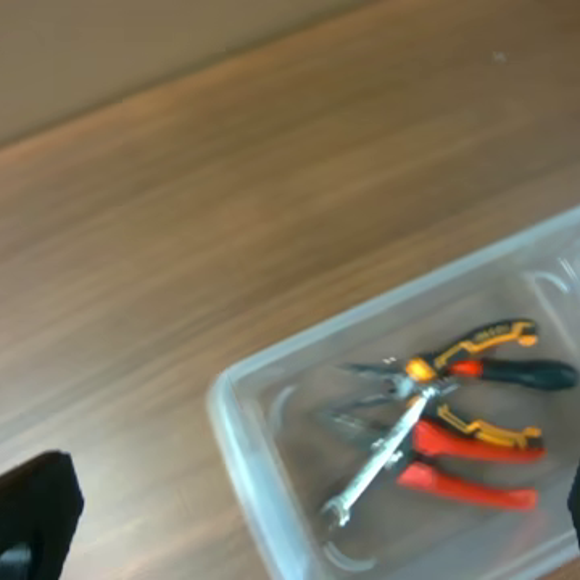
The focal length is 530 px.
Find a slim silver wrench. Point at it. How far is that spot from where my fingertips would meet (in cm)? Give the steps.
Where the fingertips would meet: at (325, 476), depth: about 9.5 cm
Slim silver wrench: at (340, 501), depth: about 39.3 cm
Ahead = object depth - fingertip depth = 39.3 - 9.5 = 29.8 cm
Right of the fingertips: about 0.9 cm
Down from the fingertips: about 12.5 cm
Total distance = sqrt(ahead^2 + right^2 + down^2) = sqrt(29.8^2 + 0.9^2 + 12.5^2) = 32.3 cm
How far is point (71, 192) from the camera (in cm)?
45.8
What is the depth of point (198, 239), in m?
0.448
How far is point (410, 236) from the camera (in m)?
0.450
